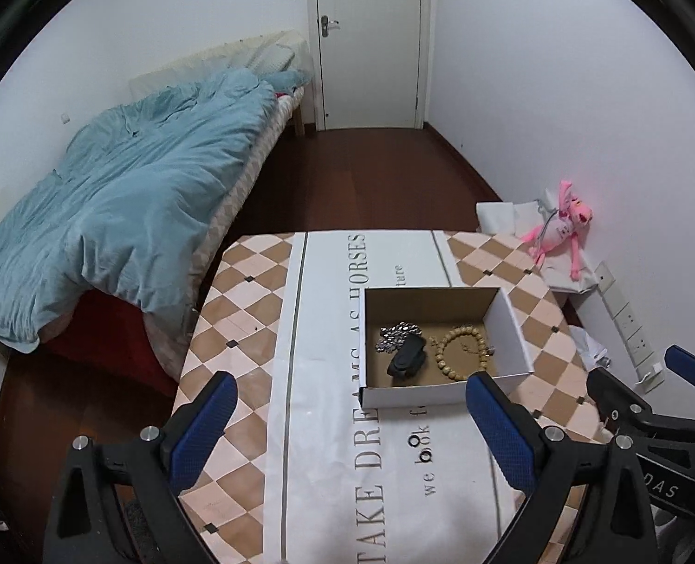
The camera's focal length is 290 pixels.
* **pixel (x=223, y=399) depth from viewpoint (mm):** 95
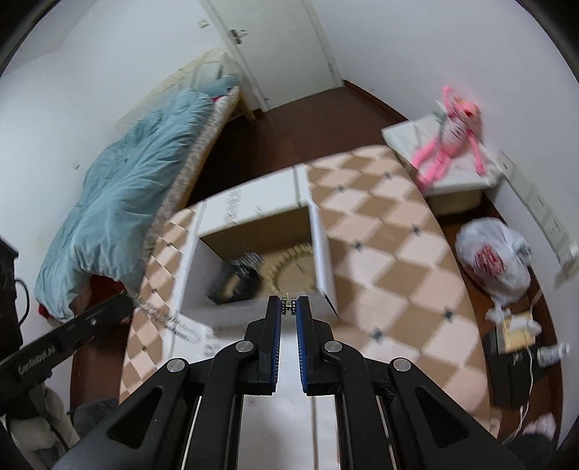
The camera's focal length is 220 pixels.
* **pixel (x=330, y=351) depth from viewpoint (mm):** 76
